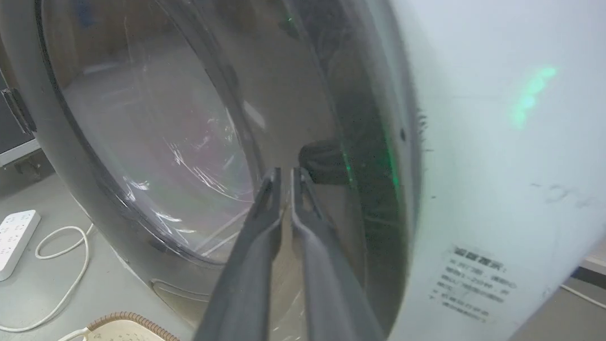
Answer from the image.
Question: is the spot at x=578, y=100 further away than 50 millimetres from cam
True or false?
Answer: true

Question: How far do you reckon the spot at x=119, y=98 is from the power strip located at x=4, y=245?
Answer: approx. 772 millimetres

